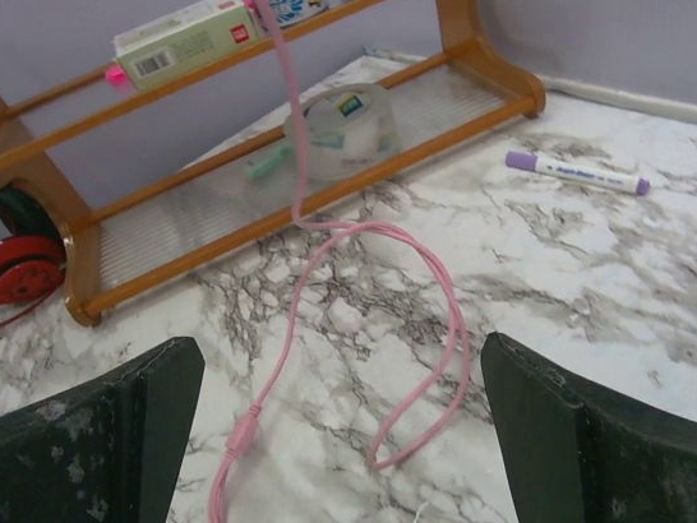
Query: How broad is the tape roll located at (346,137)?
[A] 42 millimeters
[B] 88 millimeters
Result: B
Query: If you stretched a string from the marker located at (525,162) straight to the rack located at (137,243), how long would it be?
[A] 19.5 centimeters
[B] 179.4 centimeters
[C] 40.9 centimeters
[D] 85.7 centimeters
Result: C
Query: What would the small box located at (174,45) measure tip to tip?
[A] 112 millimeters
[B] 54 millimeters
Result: A
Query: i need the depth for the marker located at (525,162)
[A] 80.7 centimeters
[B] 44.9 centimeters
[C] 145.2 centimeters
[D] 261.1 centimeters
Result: B
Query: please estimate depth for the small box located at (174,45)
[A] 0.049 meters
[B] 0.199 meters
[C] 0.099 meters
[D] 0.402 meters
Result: D
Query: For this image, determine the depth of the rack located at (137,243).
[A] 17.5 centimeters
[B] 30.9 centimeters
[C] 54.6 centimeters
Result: C
